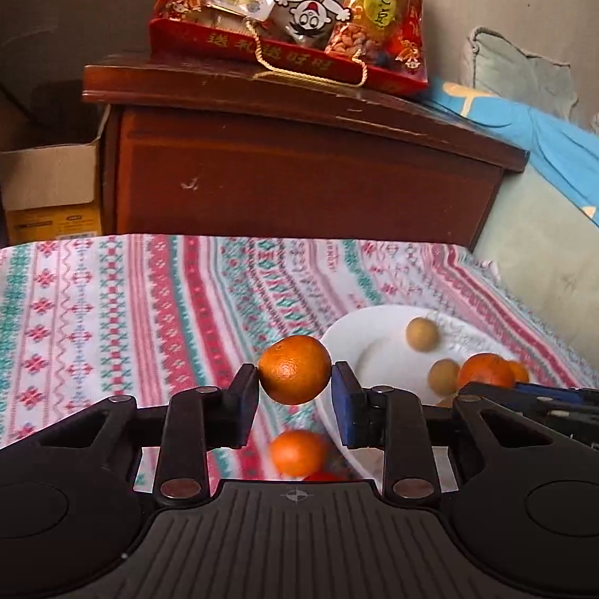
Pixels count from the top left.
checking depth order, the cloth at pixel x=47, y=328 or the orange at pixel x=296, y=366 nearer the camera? The orange.
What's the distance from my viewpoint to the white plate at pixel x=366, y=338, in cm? 30.2 cm.
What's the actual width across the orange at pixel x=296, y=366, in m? 0.029 m.
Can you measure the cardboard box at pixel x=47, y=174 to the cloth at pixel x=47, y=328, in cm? 22.7 cm.
